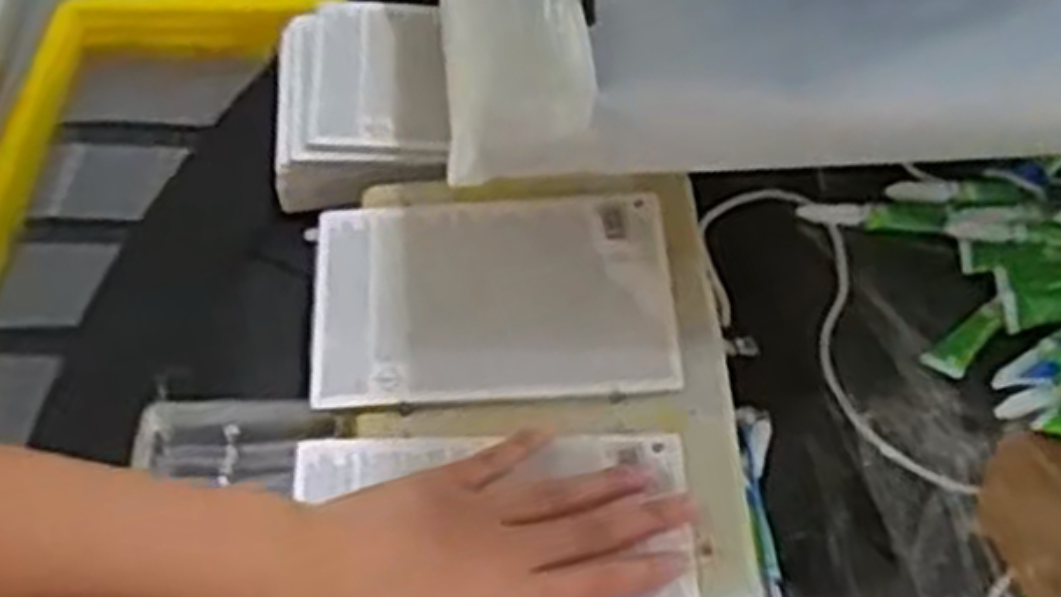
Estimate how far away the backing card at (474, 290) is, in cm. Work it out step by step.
Endpoints: (311, 316), (675, 299)
Actual size ~ 17.4 cm
Size in pixels = sqrt((675 - 311)**2 + (316 - 299)**2) = 364 px
Focal length ~ 1330 px
Depth = focal length * actual size / size in pixels = 1330 * 17.4 / 364 = 63.6 cm
